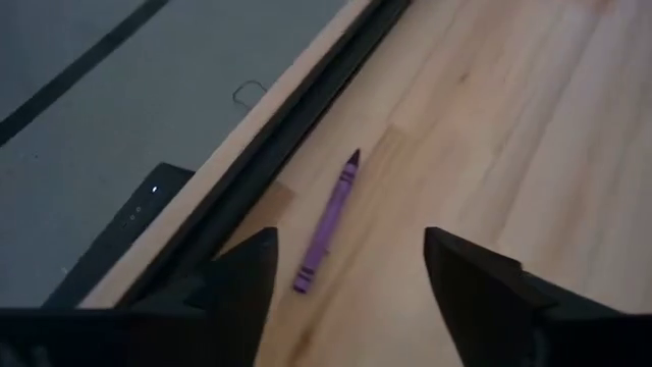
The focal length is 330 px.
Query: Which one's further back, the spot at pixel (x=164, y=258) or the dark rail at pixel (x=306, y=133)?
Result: The dark rail at pixel (x=306, y=133)
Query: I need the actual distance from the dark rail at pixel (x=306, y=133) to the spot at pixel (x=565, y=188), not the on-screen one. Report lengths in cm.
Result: 16 cm
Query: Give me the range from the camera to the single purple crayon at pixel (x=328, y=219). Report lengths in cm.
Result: 18 cm
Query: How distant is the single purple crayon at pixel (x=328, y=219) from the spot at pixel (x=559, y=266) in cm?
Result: 14 cm
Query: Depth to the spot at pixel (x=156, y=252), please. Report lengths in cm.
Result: 16 cm
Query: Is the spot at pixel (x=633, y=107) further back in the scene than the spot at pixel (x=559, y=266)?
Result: Yes
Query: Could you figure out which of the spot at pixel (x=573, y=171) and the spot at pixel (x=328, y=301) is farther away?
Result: The spot at pixel (x=573, y=171)
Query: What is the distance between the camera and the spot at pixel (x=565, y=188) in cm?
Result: 20 cm
